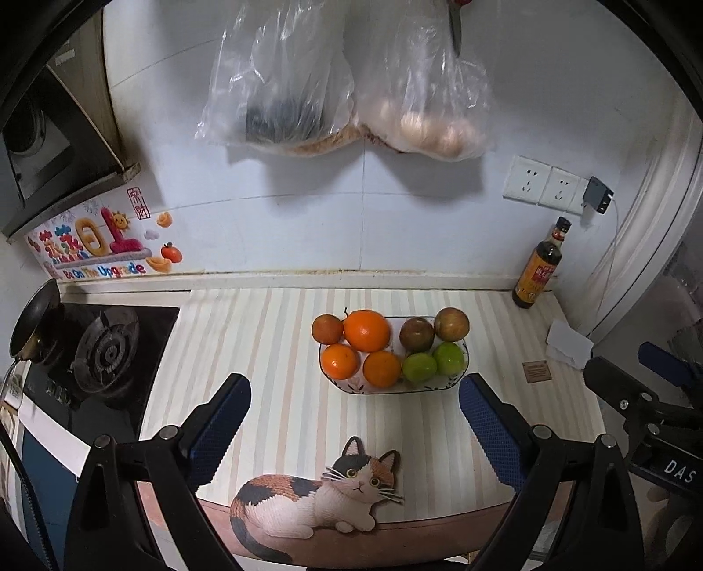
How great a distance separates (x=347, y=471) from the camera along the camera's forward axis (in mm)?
355

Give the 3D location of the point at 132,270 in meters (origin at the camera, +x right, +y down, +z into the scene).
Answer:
(-0.599, -0.076, 0.548)

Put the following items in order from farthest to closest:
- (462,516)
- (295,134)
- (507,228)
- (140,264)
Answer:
(140,264), (507,228), (462,516), (295,134)

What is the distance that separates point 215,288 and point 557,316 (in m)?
0.865

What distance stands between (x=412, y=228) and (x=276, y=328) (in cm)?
33.1

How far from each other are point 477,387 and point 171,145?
518 mm

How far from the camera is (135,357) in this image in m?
0.453

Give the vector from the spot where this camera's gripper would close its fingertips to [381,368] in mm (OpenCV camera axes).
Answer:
(45, 77, 288)

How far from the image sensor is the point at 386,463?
364 mm

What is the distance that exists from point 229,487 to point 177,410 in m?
0.178

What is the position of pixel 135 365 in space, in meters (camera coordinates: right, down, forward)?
(-0.485, 0.150, 0.440)

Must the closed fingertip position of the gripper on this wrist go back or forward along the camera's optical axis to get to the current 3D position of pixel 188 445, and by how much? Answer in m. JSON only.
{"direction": "back", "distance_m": 0.069}

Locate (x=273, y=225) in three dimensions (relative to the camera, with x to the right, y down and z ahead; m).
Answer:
(-0.150, -0.137, 0.479)

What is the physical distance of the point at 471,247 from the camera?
52.2 cm

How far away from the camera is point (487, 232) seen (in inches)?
19.20

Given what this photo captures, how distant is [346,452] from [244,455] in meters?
0.170

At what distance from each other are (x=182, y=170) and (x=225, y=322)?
0.324m

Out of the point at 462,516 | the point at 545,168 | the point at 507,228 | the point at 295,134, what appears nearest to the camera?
the point at 295,134

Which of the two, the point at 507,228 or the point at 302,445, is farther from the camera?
the point at 507,228

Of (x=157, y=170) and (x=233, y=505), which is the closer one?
(x=233, y=505)

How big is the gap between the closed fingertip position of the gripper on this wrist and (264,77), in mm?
277

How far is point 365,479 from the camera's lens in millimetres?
346

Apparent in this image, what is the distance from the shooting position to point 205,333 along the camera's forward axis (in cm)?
51.2

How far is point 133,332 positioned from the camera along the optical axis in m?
0.448

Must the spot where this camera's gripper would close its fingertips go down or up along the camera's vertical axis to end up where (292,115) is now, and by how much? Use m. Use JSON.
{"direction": "up", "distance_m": 0.232}

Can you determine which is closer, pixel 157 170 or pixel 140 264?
pixel 157 170

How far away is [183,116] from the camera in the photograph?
0.951ft
